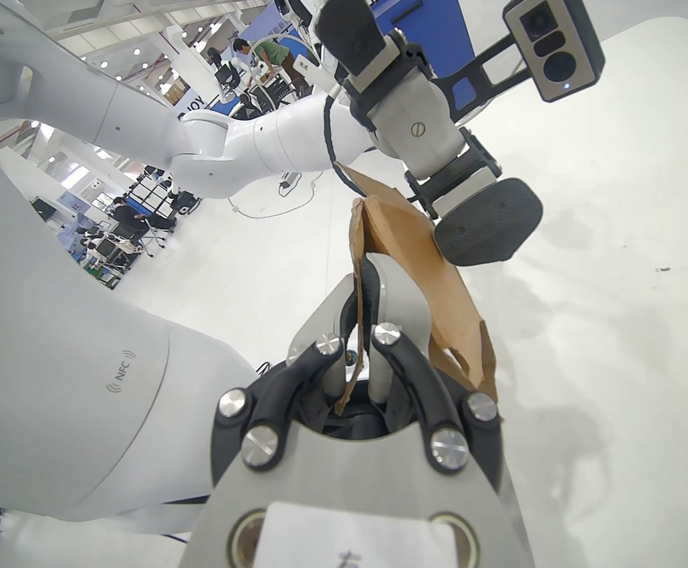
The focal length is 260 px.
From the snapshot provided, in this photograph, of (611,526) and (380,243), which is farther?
(611,526)

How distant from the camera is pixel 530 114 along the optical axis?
1.511 feet

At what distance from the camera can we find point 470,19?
2729 mm

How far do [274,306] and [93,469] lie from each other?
1.521m

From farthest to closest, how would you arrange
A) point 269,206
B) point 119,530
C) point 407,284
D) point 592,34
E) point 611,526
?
point 269,206
point 119,530
point 611,526
point 592,34
point 407,284

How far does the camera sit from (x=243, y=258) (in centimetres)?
232.4

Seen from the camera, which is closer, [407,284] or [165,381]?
[407,284]

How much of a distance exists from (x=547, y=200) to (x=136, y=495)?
57.3cm

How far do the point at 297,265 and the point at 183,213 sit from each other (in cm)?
386.7

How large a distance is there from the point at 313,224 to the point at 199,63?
4.863m

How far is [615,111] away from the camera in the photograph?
367 millimetres

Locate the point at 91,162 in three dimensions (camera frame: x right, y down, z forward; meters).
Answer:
(-4.795, -2.001, 4.217)

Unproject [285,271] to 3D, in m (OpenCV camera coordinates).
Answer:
(-0.479, -0.013, 1.824)

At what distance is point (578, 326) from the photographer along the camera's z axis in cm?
25.9

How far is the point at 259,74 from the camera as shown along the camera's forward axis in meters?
3.390

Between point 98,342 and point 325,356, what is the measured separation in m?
0.250

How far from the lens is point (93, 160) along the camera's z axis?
4252 millimetres

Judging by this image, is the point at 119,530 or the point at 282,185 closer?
the point at 119,530

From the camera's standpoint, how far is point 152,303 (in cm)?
297.8

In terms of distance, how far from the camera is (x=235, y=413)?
0.070m

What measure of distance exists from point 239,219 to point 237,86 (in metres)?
2.079

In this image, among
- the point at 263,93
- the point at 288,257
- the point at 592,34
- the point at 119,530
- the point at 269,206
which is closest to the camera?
the point at 592,34

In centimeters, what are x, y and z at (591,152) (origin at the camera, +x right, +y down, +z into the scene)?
(33.7, -17.2, 35.4)
